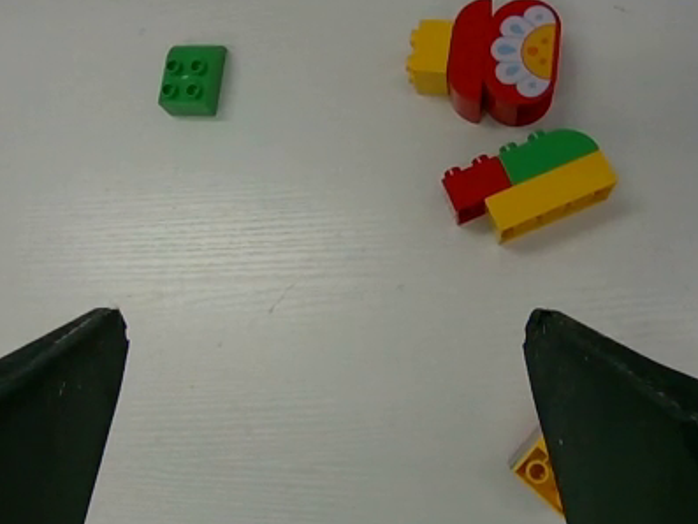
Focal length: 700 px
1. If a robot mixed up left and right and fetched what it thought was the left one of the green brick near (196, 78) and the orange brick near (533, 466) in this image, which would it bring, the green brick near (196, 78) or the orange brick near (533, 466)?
the orange brick
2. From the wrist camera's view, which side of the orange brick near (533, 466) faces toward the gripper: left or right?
left
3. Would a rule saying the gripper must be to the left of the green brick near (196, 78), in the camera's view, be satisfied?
no
